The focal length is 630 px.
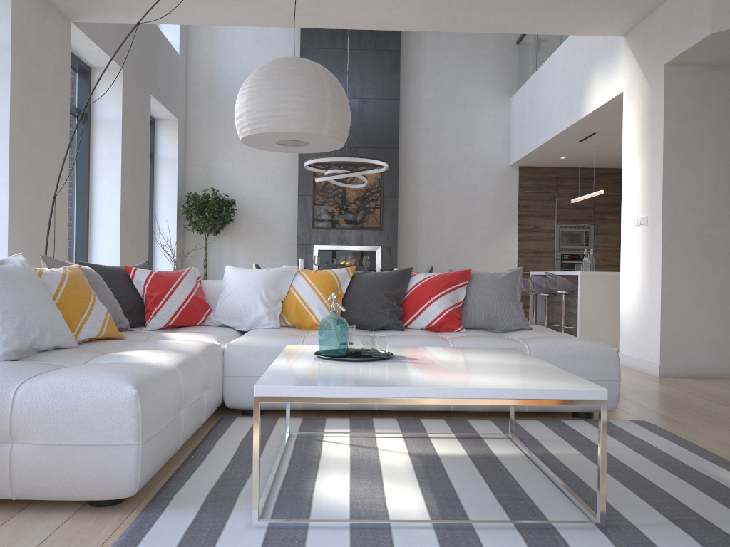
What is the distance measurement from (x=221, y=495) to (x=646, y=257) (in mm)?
4306

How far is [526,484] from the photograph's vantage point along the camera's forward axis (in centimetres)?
236

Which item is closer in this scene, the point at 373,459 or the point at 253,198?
the point at 373,459

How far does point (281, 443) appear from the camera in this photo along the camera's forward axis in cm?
281

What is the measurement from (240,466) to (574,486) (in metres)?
1.29

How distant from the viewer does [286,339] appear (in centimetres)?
348

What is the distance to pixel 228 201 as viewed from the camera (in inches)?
367

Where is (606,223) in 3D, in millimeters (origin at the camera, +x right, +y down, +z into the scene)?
(3773, -775, 9885)

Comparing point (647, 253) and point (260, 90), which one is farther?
point (647, 253)

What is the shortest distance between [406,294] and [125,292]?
1.77 meters

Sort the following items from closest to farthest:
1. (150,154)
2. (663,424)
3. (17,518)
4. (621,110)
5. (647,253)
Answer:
1. (17,518)
2. (663,424)
3. (647,253)
4. (621,110)
5. (150,154)

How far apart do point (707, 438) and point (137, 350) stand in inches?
109

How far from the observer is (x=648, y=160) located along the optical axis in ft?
17.3

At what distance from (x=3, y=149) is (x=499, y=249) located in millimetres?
7052

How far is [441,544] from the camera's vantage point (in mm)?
1828

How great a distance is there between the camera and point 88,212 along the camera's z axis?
6.92 m

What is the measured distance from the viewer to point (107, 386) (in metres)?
2.06

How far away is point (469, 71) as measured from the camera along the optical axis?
9.82 m

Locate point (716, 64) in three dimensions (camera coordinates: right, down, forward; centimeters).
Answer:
(280, -166, 503)

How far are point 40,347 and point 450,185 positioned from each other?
7823mm

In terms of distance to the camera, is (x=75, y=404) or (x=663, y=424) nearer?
(x=75, y=404)

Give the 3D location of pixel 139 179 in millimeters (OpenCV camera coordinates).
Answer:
(-2697, -1129, 7556)

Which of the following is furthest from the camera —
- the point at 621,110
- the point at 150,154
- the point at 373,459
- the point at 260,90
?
the point at 150,154
